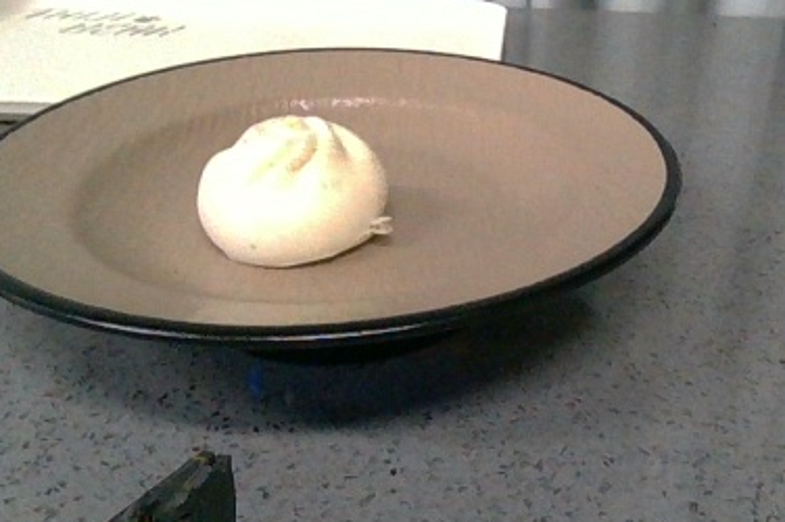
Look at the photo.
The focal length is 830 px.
Could you estimate how far the plate @ <531, 182> is from the fingertips of the gripper? Roughly is fine. Approx. 8 inches.
